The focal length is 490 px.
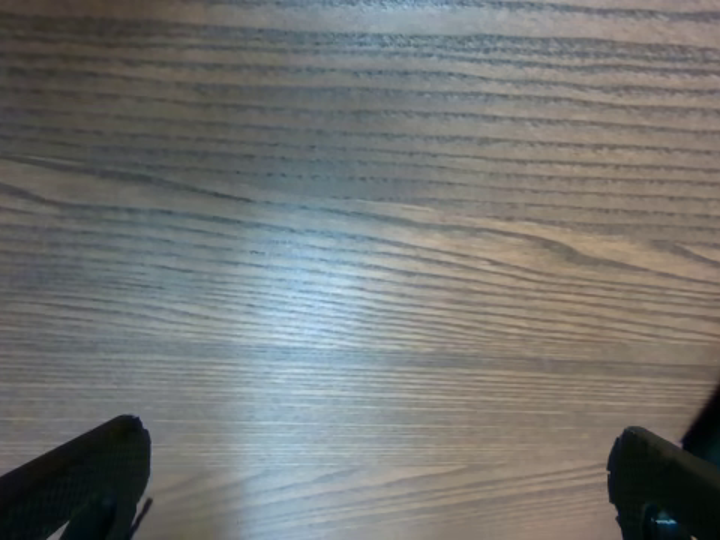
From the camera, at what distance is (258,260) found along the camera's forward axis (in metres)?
0.187

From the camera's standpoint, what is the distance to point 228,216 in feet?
0.574

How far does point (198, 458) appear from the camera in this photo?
250mm

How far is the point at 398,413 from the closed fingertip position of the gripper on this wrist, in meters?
0.164

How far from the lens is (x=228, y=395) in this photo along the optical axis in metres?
0.227

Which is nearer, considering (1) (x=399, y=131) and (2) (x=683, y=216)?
(1) (x=399, y=131)

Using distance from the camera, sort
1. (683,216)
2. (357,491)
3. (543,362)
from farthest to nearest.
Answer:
(357,491), (543,362), (683,216)

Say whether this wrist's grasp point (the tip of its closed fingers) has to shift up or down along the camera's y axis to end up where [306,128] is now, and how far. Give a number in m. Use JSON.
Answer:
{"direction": "up", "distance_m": 0.081}

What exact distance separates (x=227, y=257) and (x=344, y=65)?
0.081 meters

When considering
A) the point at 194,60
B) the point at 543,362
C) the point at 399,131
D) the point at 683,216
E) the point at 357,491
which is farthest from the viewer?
the point at 357,491

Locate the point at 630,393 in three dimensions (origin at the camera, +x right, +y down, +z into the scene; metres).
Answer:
(0.158, 0.072, 0.275)

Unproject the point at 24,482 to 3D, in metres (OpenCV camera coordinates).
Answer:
(-0.045, 0.029, 0.067)

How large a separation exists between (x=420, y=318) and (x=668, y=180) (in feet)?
0.387

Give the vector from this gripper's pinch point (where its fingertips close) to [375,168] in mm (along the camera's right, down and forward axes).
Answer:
(2, -70, 77)

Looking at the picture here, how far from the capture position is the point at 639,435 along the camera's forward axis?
84mm

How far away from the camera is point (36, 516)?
6.8 centimetres

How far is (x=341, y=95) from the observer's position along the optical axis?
0.156 metres

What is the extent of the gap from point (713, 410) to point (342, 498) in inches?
9.55

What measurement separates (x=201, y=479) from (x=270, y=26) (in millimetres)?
224

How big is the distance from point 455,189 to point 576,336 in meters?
0.113

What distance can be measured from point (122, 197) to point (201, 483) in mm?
169

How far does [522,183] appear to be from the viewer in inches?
7.25

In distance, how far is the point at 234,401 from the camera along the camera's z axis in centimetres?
22.9

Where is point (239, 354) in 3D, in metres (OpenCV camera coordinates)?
(-0.052, 0.037, 0.213)

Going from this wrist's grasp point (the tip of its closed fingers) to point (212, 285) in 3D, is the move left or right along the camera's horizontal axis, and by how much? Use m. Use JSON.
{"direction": "left", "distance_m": 0.060}

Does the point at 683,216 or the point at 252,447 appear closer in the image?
the point at 683,216

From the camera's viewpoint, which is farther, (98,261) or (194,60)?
(98,261)
